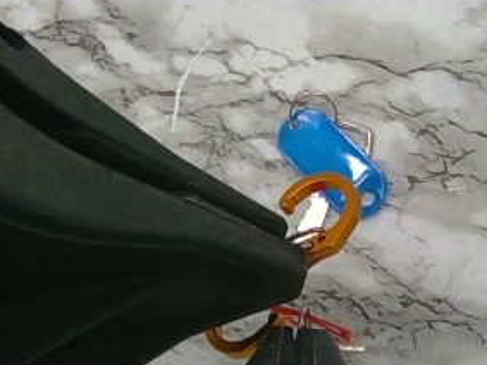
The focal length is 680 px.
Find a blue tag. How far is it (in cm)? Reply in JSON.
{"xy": [315, 145], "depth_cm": 24.8}
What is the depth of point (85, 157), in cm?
11.0
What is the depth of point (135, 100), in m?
0.275
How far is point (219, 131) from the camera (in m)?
0.265
